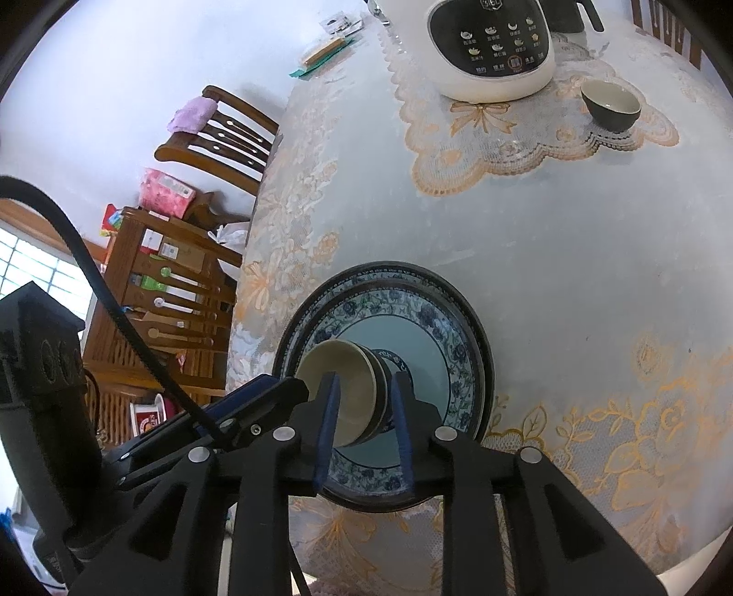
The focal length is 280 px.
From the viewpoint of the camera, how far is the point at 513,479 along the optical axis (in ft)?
0.199

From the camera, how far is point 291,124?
1.489 feet

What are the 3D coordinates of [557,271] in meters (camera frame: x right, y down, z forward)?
(0.124, -0.023, 0.153)

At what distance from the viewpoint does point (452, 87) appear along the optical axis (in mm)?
213

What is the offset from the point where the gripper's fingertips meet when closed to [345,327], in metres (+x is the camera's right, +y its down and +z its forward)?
(-0.017, -0.021, 0.080)

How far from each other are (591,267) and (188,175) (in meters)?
1.794

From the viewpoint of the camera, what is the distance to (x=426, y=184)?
23.1 cm

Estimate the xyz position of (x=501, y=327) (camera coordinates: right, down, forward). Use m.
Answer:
(0.085, 0.013, 0.165)

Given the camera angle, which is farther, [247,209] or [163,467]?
[247,209]

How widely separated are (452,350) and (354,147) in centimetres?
27.6

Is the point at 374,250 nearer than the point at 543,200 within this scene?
No

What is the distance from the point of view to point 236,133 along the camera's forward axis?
780mm

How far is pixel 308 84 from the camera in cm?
52.4

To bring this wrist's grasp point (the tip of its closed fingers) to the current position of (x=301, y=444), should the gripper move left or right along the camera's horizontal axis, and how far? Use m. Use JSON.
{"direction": "left", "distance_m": 0.021}

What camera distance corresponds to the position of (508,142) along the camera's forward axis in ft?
0.646

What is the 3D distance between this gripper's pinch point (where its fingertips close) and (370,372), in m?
0.007

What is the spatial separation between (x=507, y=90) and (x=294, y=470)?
318 millimetres

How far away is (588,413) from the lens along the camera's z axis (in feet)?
0.387

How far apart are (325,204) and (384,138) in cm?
10.4

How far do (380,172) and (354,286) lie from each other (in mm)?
141

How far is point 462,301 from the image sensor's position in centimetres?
16.1

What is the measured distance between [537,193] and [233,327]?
0.350 m

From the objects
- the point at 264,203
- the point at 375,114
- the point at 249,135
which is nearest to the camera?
the point at 375,114

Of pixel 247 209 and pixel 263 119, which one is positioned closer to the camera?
pixel 263 119

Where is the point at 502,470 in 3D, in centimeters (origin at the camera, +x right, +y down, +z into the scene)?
(3.8, 4.6, 6.3)

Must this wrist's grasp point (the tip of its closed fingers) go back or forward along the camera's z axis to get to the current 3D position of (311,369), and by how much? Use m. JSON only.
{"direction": "forward", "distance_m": 0.029}

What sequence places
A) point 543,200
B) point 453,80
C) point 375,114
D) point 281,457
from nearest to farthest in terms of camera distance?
point 281,457 < point 543,200 < point 453,80 < point 375,114
